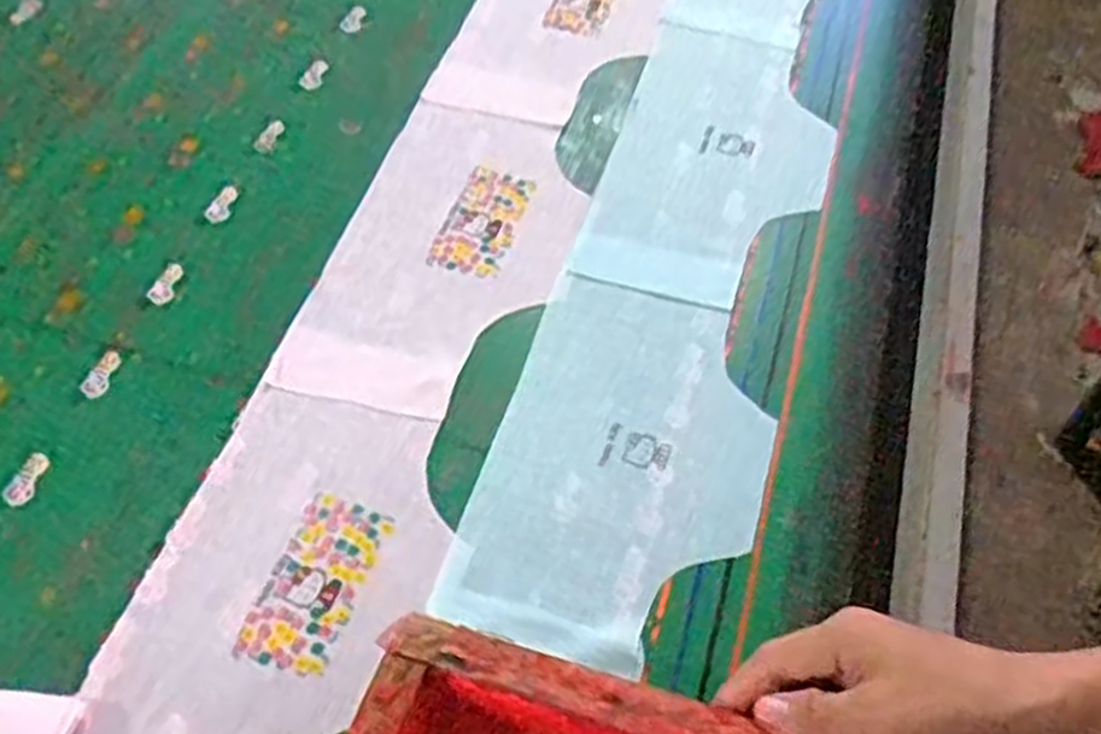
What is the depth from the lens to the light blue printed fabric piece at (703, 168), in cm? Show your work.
Edge pixels: (764, 45), (670, 299)
True size across the line of sight ≈ 21.2 cm
Apparent size = √((764 − 670)² + (299 − 45)²) = 271 px
Focal length ≈ 950 px
Depth = focal length × true size / apparent size = 950 × 21.2 / 271 = 74.3 cm
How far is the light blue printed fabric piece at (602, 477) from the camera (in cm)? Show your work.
Edge pixels: (697, 305), (559, 657)
True size across the line of sight ≈ 23.3 cm
Apparent size = √((697 − 559)² + (657 − 305)²) = 378 px
Depth = focal length × true size / apparent size = 950 × 23.3 / 378 = 58.6 cm
